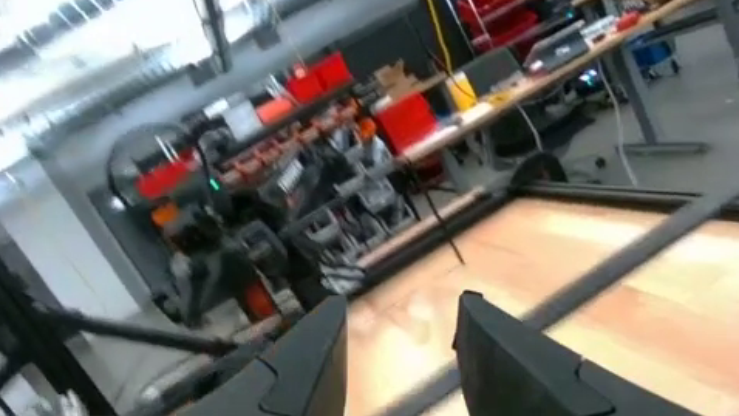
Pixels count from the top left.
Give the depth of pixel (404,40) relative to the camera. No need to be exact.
182 in or so.

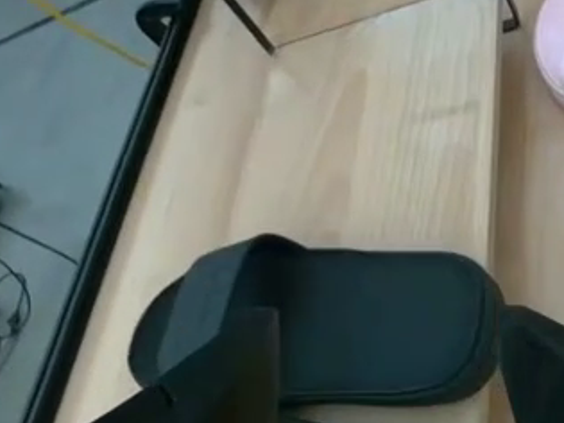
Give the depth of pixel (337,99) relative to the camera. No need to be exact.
17 in or so.

